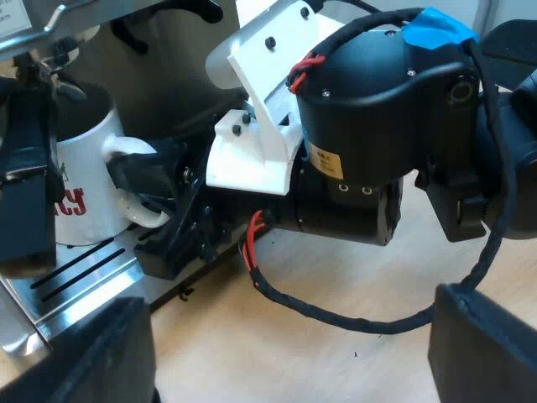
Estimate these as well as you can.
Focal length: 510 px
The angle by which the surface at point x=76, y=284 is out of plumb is 87 degrees.
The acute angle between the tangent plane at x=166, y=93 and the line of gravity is 1 degree.
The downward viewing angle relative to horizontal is 43 degrees.
